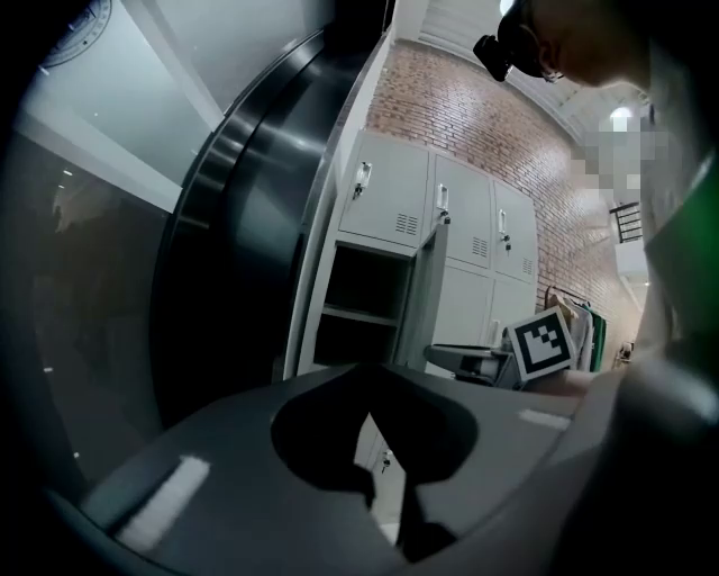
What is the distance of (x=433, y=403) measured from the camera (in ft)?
0.184
